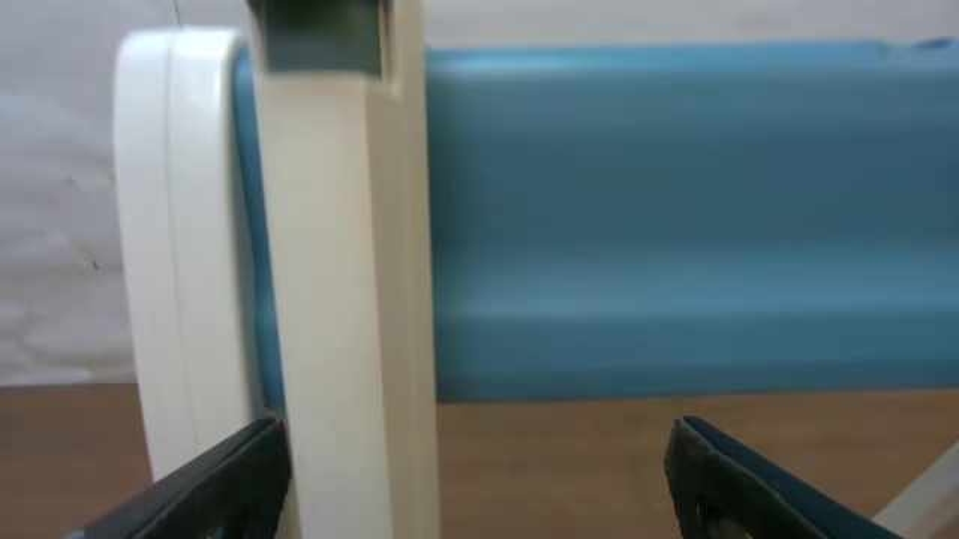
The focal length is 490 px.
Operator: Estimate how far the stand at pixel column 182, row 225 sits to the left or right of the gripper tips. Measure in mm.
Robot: left 54
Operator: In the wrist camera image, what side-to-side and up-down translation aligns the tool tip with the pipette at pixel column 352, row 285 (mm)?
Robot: left 20 and up 36
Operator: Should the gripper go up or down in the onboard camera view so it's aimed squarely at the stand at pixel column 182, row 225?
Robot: up
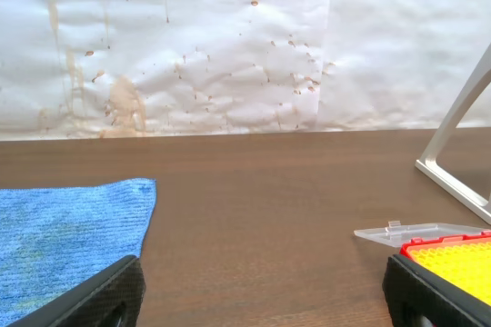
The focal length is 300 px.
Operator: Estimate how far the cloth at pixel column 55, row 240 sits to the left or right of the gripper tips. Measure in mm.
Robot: left 240
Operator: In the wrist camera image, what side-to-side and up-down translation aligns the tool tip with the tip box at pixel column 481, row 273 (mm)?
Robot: right 186 and down 122
